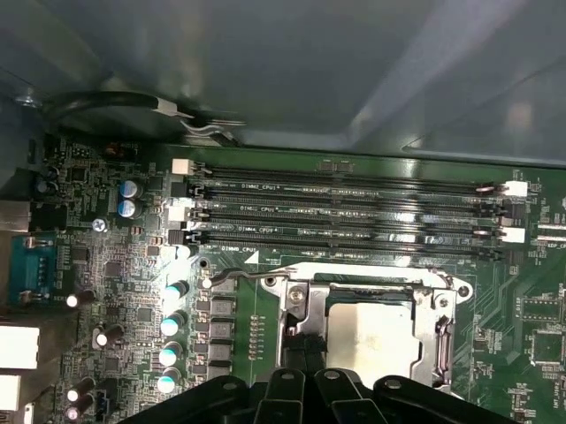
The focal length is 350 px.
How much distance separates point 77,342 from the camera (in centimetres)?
16.7

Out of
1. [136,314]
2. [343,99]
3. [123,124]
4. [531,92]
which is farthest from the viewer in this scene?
[136,314]

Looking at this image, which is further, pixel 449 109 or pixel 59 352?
pixel 59 352

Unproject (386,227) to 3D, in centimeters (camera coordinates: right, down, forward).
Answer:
(5.0, 0.5, 17.0)

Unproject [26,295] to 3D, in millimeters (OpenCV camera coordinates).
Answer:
(-118, 36, 159)

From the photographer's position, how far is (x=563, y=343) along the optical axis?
0.174m

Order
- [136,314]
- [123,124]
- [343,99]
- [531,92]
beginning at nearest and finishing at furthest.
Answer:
1. [531,92]
2. [343,99]
3. [123,124]
4. [136,314]

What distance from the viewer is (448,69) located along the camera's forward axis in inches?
3.19

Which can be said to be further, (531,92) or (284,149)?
(284,149)

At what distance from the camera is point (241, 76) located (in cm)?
10.1

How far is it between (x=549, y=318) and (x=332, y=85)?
165 millimetres

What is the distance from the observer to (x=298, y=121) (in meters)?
0.141

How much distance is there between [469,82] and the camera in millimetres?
86

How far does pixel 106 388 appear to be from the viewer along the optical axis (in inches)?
6.49

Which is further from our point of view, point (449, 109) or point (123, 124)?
point (123, 124)

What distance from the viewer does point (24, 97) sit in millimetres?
111

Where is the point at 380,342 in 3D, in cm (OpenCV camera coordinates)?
(4.6, 5.9, 16.3)

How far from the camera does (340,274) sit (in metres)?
0.169

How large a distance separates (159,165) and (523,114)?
147 millimetres

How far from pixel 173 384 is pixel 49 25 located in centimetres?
14.6

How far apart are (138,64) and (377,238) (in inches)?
4.91

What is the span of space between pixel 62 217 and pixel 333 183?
0.430 ft

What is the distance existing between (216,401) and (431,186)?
0.439 feet
